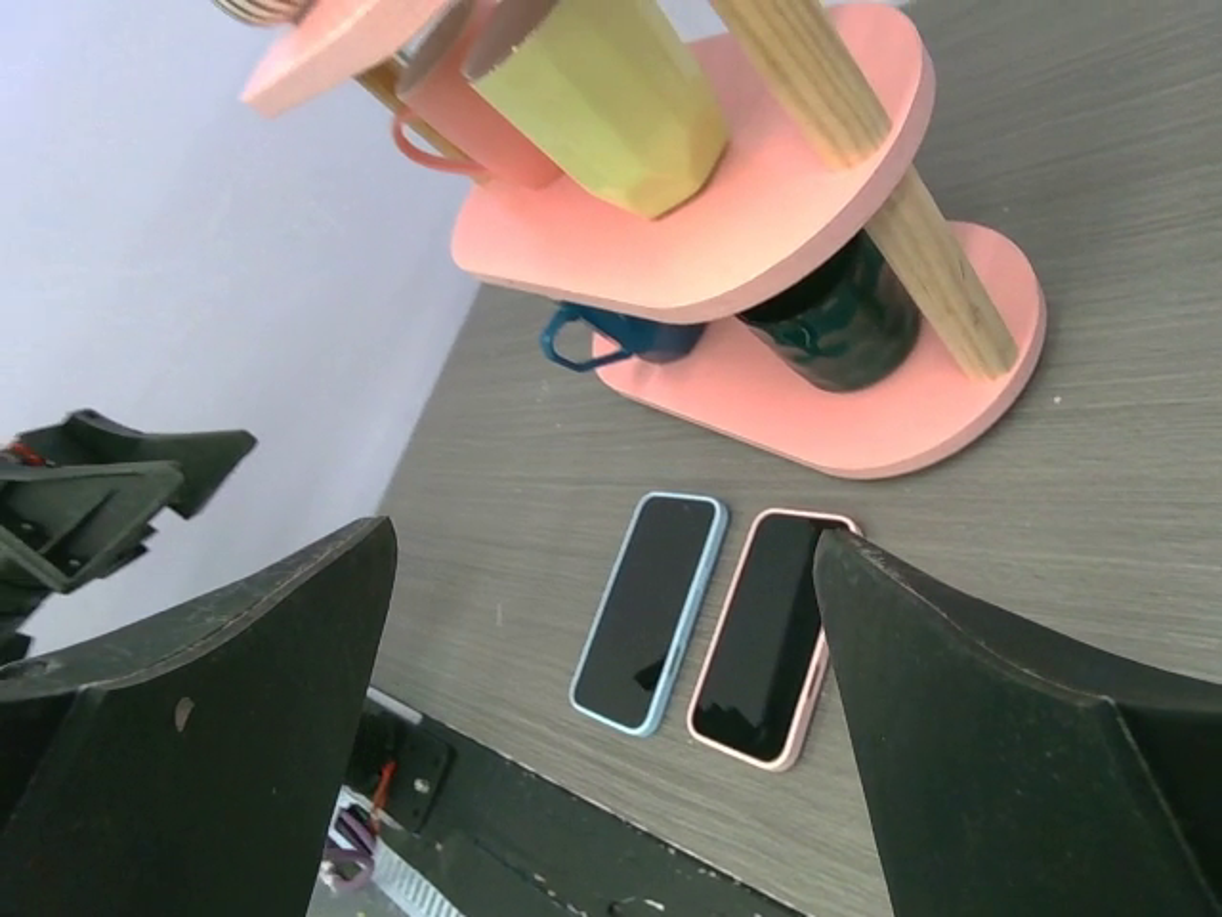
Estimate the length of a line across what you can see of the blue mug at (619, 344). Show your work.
Actual span ~ 11.1 cm
Edge pixels: (542, 331), (683, 356)
Span in pixels = sqrt((683 - 542)**2 + (356 - 331)**2) = 143 px
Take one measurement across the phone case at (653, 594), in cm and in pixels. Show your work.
Actual span ~ 16.8 cm
Edge pixels: (607, 725), (690, 493)
Span in pixels = sqrt((690 - 607)**2 + (725 - 493)**2) = 246 px
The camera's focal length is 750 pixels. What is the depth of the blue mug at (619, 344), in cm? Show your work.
Depth = focal length * actual span / span in pixels = 750 * 11.1 / 143 = 58.2 cm
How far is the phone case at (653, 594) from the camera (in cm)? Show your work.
Depth = focal length * actual span / span in pixels = 750 * 16.8 / 246 = 51.2 cm
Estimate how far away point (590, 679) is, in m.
0.53
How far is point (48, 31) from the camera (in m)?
0.72
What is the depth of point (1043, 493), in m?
0.38
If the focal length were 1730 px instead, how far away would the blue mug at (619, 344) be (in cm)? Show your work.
Depth = focal length * actual span / span in pixels = 1730 * 11.1 / 143 = 134.3 cm
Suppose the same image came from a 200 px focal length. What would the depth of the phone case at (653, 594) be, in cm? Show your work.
Depth = focal length * actual span / span in pixels = 200 * 16.8 / 246 = 13.7 cm
